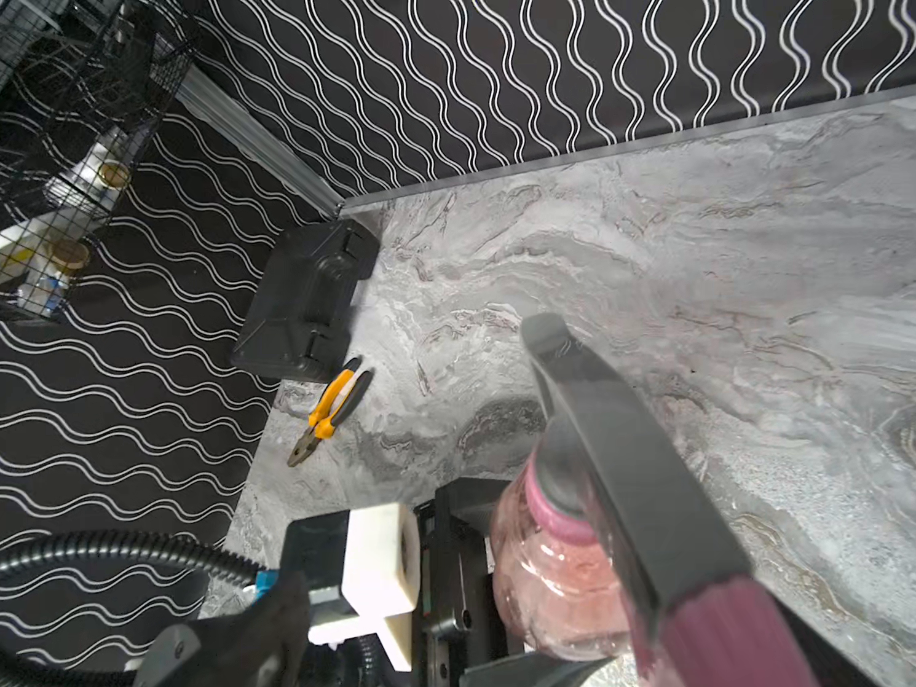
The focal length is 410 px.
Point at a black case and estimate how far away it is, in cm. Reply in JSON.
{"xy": [293, 339], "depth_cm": 58.6}
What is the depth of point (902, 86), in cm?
41.5
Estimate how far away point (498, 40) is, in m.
0.475
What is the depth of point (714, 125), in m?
0.480
